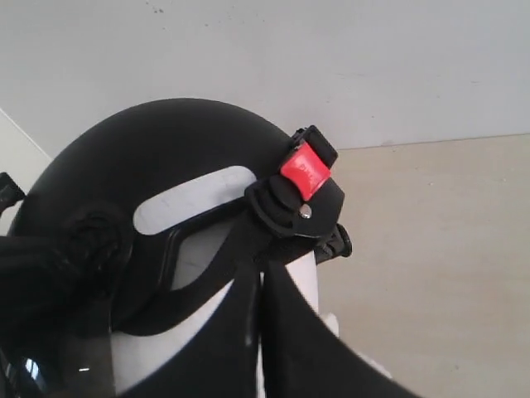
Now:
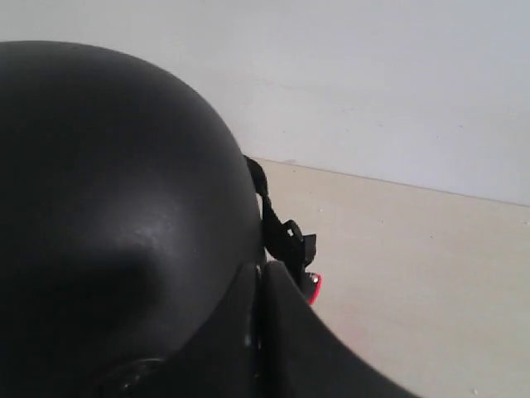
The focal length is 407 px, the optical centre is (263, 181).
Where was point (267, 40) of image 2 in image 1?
[333, 38]
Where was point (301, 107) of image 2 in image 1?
[382, 89]
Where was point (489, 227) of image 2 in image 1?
out of view
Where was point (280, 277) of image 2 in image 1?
on the gripper
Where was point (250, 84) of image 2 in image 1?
[327, 82]
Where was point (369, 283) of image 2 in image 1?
[500, 246]
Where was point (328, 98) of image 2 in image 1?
[408, 72]
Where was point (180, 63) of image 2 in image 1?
[260, 84]
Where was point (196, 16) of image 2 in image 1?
[263, 39]
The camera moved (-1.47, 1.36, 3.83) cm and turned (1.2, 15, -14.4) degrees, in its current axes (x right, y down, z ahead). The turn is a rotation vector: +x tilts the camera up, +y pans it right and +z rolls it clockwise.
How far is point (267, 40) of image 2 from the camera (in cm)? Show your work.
In image 1: (333, 38)
Lens distortion: small
Without the rotation = (333, 38) rotated by (-1.2, -15, 14.4) degrees = (258, 58)
Shift in y = 58 - 40 = 18 px
Pixels from centre = 58 - 181 = -123 px
Depth = (focal length * move down - pixels from centre * move ahead) / shift = (407 * 1.36 - (-123) * 3.83) / 18 = (553.52 - (-471.09)) / 18 = 1024.61 / 18 = 56.9 cm
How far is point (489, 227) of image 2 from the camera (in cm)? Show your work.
In image 1: out of view, so can't triangulate
Depth by eye: about 61.0 cm
